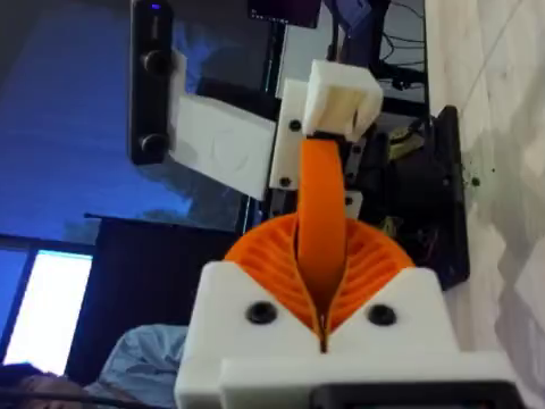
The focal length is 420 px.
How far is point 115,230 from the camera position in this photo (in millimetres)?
1921

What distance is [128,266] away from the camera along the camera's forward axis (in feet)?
6.127

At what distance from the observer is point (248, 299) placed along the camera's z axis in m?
0.146

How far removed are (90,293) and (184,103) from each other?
170.9 cm

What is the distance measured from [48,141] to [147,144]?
231.4 centimetres

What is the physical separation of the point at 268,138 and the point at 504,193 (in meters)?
0.205

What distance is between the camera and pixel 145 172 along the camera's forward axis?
2.328 metres

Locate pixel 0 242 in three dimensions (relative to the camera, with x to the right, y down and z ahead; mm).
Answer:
(-1334, 187, 2189)

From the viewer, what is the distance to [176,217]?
2.260 meters

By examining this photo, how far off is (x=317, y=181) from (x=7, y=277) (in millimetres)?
2379

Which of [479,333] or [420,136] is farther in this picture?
[420,136]

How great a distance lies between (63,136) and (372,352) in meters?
2.553

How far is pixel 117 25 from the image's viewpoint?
2.558m

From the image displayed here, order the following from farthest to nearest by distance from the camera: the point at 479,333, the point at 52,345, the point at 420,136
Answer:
the point at 52,345, the point at 420,136, the point at 479,333

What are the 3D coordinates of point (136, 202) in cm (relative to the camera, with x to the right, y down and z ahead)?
(-71.2, -1.0, 227.9)

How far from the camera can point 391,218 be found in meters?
0.438

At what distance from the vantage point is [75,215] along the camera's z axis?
88.51 inches

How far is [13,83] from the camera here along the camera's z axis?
2421mm

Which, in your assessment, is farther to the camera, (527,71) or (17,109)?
(17,109)

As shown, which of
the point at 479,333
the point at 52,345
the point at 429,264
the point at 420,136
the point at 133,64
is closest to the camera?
the point at 133,64

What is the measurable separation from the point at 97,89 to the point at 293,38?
118.3 centimetres

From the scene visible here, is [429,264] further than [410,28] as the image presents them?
No

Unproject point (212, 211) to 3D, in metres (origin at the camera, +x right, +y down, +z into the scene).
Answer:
(-0.315, 0.039, 2.268)
